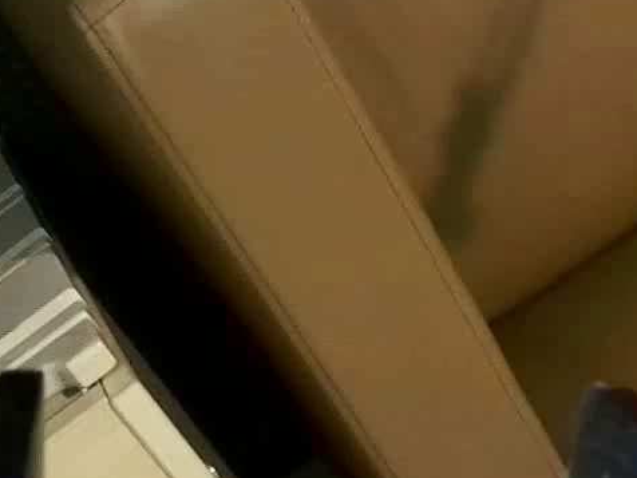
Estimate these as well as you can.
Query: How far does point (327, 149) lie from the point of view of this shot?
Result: 20.8 inches
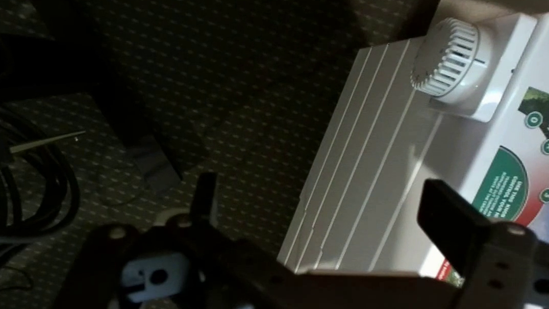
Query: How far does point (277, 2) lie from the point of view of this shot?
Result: 31.8 inches
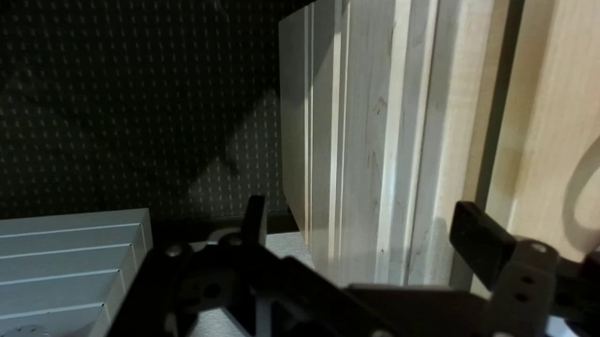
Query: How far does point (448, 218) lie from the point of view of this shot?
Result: 8.1 inches
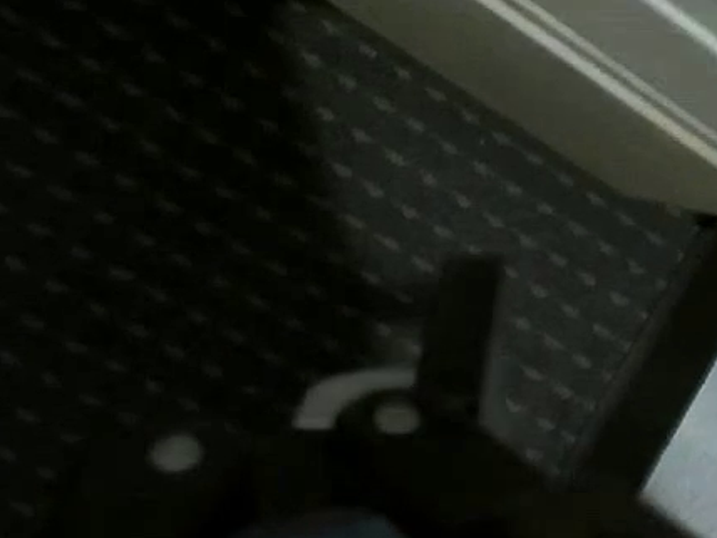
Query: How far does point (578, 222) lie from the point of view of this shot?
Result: 32.7 inches
